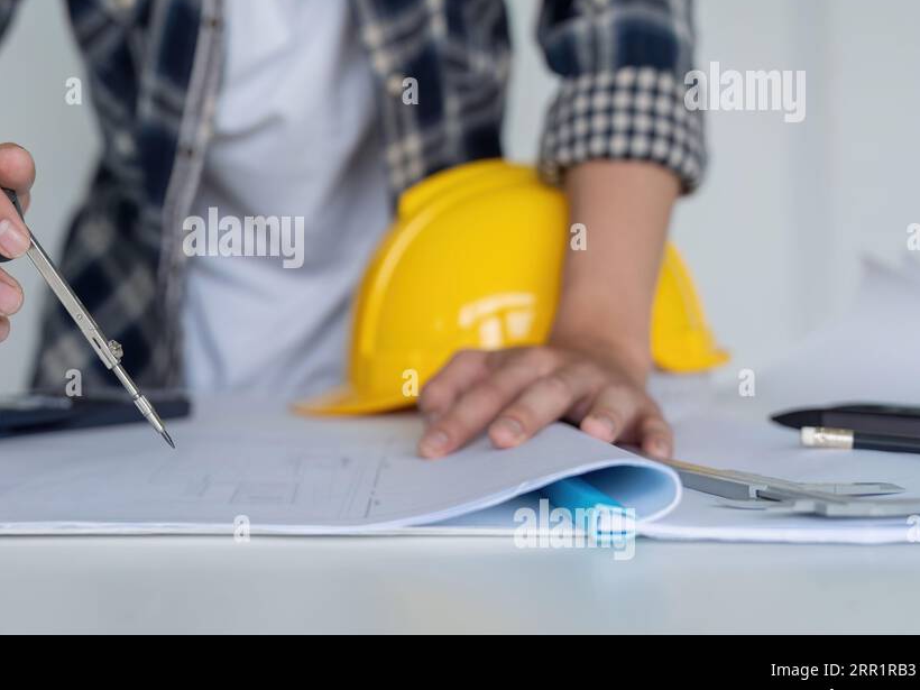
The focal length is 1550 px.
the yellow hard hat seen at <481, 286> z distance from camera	966 mm
